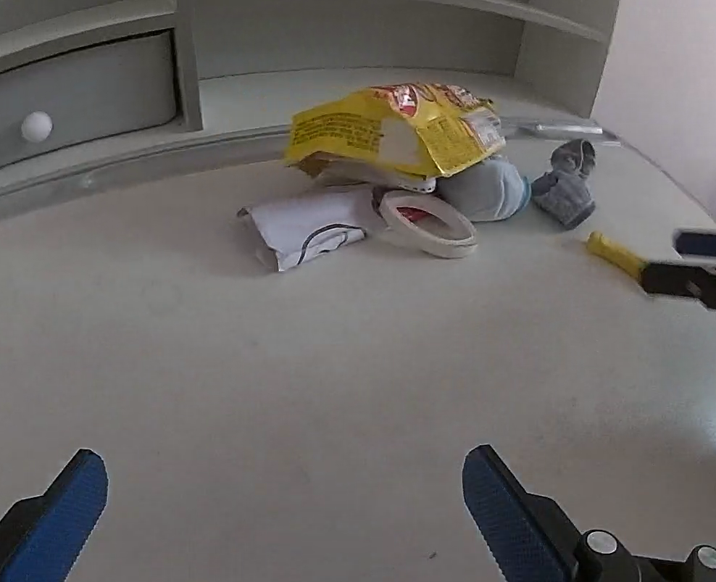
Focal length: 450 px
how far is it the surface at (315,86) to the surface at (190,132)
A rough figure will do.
16 cm
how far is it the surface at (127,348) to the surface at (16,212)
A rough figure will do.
17 cm
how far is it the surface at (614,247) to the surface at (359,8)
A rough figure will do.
38 cm
